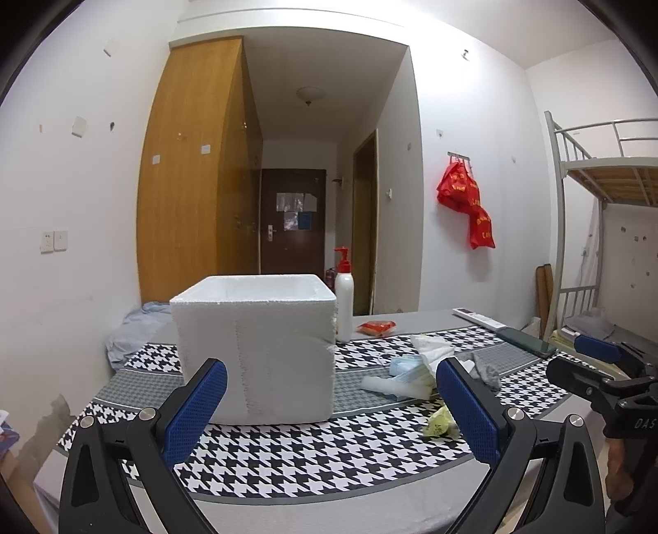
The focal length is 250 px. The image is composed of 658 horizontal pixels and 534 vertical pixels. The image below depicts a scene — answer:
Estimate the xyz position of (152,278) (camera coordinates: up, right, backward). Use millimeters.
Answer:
(51, -1158, -1351)

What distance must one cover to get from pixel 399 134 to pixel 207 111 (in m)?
1.416

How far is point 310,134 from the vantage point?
11.161 feet

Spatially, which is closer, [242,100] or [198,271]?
[198,271]

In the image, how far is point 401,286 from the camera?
183.6 centimetres

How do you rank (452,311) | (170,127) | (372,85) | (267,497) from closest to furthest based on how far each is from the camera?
(267,497), (452,311), (170,127), (372,85)

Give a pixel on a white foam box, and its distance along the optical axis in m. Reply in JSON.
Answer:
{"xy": [257, 349], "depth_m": 0.250}

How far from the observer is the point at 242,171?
2.117 metres

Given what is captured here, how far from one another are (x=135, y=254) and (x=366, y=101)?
2.697m

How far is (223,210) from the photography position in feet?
5.071

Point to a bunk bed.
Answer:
[605, 197]

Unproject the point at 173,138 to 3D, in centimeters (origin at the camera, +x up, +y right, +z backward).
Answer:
(95.2, -101.4, -119.3)

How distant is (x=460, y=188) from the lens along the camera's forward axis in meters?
1.353

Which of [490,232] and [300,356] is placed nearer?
[300,356]

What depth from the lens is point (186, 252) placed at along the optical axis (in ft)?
4.488

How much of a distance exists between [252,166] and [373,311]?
7.081 ft

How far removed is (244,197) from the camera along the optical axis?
2.339 m

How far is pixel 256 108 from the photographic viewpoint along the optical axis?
7.807ft

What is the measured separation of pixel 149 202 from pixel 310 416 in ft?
5.394
